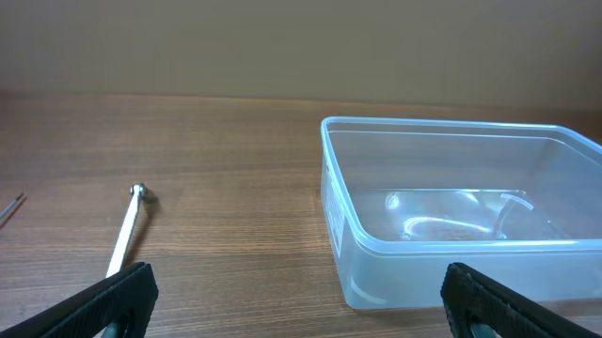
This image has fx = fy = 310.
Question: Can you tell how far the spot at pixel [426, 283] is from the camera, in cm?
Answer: Close to 23.0 cm.

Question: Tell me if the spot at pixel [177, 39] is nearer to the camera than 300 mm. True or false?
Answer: false

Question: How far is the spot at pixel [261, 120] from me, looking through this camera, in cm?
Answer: Somewhere near 52.7 cm.

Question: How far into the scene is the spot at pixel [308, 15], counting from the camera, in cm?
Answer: The spot at pixel [308, 15] sits about 52.5 cm away.

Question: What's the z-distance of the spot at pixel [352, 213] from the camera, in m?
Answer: The camera is 0.213 m from the spot at pixel [352, 213].

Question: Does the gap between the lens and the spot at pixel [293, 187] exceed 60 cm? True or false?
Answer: false

